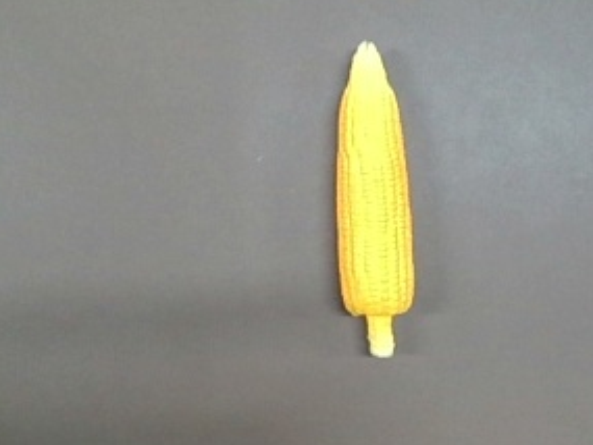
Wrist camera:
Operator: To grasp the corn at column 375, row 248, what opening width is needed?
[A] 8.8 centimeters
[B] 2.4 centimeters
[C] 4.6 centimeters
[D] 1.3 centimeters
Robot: [C]
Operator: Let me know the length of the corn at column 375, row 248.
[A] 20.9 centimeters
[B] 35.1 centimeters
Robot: [A]
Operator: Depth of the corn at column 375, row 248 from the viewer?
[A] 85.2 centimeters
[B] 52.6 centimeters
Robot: [B]
